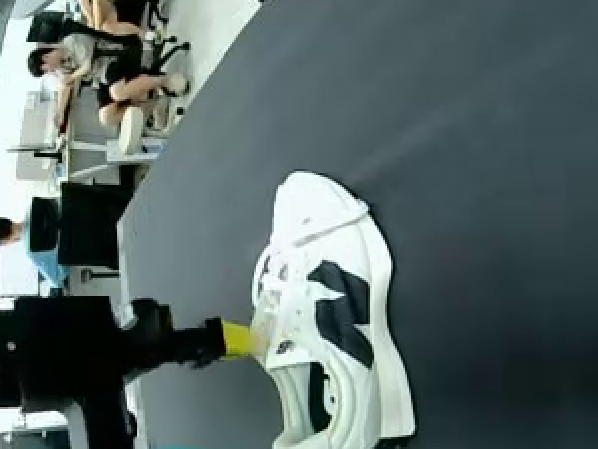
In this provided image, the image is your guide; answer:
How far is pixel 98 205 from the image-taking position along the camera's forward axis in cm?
209.7

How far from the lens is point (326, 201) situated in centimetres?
40.1

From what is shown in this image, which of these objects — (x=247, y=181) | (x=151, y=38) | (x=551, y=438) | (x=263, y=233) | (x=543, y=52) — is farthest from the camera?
(x=151, y=38)

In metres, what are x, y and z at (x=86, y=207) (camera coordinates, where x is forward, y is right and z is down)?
(2.020, -1.108, -0.125)

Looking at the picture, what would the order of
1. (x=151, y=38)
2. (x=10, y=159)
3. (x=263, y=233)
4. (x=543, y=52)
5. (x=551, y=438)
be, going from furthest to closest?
(x=151, y=38) → (x=10, y=159) → (x=263, y=233) → (x=543, y=52) → (x=551, y=438)

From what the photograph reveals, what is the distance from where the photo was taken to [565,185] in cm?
26.2

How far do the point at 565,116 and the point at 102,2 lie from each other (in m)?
3.82

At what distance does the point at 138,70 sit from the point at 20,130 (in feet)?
4.67

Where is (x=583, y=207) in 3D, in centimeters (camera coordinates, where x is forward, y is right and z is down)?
(24.9, 20.2, -2.2)

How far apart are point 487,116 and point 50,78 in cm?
446.3

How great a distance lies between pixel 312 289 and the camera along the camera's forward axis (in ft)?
1.17

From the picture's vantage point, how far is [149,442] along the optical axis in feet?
2.99

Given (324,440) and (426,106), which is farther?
(426,106)

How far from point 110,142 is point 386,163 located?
319.9cm

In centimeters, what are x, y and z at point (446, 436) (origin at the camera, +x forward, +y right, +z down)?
(31.2, 13.2, 17.3)

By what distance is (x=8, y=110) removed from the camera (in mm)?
3259

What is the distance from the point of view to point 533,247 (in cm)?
27.9

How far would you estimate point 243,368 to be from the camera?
0.58 m

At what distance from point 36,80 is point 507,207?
15.042 feet

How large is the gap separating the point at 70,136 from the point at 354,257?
10.592 ft

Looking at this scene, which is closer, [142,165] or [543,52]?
[543,52]

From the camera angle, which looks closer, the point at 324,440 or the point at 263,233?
the point at 324,440

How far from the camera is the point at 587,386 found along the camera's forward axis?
0.23 metres
